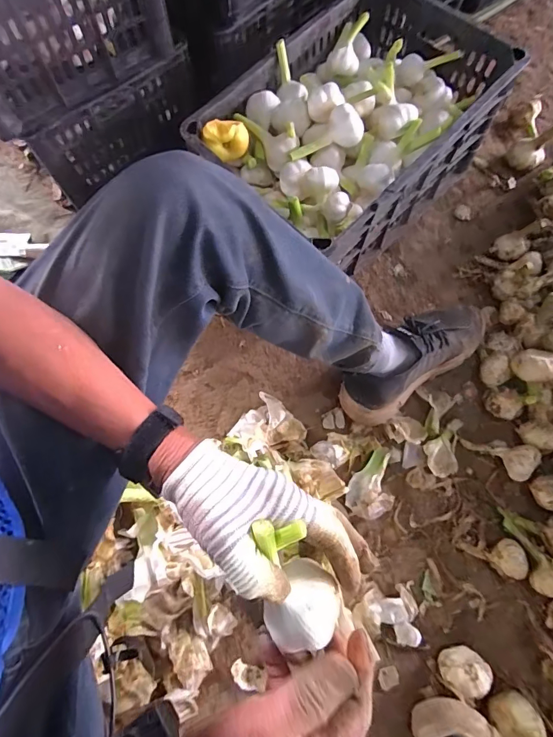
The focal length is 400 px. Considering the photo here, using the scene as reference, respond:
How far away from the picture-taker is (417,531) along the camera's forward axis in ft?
2.05

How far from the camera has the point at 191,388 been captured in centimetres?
67.2

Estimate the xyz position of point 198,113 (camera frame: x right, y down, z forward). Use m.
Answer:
(-0.113, -0.370, 0.531)

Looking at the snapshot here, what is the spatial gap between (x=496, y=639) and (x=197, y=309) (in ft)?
2.00

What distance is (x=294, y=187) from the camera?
0.56 m

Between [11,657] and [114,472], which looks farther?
[114,472]

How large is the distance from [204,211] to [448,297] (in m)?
0.53

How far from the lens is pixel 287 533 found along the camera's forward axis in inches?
11.17

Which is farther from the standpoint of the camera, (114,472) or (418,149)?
(418,149)

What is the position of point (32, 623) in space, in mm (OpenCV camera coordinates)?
(-193, 197, 322)

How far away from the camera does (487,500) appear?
24.91 inches

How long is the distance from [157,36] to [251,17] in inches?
6.75

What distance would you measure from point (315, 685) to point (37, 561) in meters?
0.23

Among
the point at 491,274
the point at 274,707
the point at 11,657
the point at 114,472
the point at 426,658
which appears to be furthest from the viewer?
the point at 491,274

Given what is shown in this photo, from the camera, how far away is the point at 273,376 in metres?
0.68

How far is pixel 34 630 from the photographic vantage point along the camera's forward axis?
32.3 cm

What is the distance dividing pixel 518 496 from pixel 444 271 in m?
0.38

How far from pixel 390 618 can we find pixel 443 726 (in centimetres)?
11.4

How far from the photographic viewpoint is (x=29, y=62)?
1.502 ft

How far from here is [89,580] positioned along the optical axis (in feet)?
1.82

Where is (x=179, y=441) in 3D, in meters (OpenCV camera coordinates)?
(-0.078, 0.055, 0.317)

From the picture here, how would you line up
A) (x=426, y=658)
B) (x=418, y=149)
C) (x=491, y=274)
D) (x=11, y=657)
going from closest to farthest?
(x=11, y=657) < (x=418, y=149) < (x=426, y=658) < (x=491, y=274)

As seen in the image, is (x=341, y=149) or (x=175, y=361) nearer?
(x=175, y=361)
